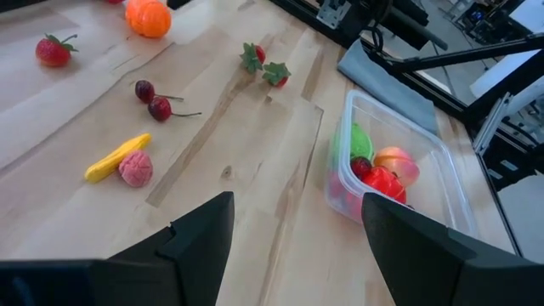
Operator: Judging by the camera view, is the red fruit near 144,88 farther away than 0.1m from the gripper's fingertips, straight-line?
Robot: Yes.
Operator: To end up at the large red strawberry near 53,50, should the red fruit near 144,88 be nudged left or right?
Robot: Left.
